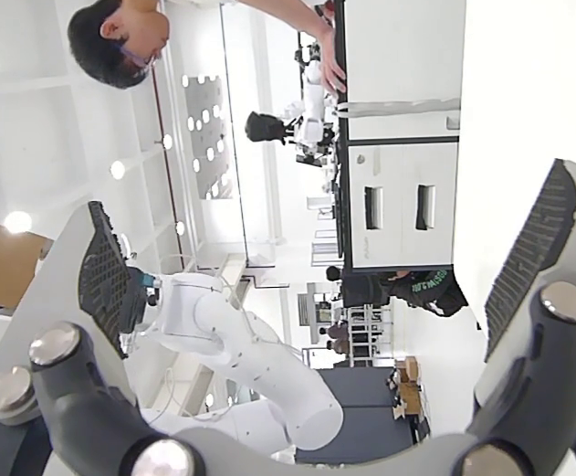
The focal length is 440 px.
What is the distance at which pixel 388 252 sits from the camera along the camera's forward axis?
116.2 centimetres

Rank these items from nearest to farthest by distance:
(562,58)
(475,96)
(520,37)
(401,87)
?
(562,58) → (520,37) → (475,96) → (401,87)

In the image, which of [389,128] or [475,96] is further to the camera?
[389,128]

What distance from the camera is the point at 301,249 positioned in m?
7.61

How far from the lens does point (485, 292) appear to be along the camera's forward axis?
2.130 ft

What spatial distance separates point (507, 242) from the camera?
0.56m

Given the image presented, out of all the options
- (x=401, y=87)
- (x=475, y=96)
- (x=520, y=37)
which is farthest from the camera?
(x=401, y=87)

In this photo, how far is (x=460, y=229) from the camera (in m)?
0.77

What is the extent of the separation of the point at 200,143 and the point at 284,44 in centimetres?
226.4

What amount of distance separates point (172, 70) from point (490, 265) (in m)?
7.71

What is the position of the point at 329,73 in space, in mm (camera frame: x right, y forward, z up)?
(86, 983, 377)

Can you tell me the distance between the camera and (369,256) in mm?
1176

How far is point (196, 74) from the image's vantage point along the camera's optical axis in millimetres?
7429

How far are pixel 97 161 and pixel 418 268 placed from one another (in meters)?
7.24

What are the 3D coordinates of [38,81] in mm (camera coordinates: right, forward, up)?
(-3866, 6831, 2382)

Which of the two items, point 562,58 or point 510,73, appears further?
point 510,73

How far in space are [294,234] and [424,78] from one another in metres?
6.66

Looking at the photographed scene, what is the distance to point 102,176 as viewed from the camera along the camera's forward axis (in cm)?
748.3

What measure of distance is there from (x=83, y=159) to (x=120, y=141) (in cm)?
65.5

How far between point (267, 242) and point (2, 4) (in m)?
5.55

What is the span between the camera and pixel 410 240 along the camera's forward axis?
1.14 m

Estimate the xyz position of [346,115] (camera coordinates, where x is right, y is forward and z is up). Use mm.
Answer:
(123, 979, 276)

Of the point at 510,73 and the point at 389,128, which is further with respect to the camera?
the point at 389,128
